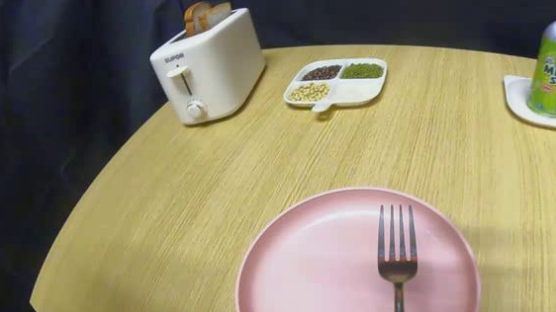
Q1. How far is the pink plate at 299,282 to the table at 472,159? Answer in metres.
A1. approximately 0.261 m

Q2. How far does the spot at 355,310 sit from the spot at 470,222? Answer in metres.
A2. approximately 0.154 m

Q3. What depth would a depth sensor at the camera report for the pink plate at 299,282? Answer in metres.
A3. approximately 0.277 m

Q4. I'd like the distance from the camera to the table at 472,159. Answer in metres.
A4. approximately 0.338 m

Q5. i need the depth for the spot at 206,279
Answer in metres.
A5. approximately 0.316 m

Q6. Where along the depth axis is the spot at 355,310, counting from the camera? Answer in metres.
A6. approximately 0.239 m

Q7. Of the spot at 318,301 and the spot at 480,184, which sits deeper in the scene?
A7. the spot at 480,184

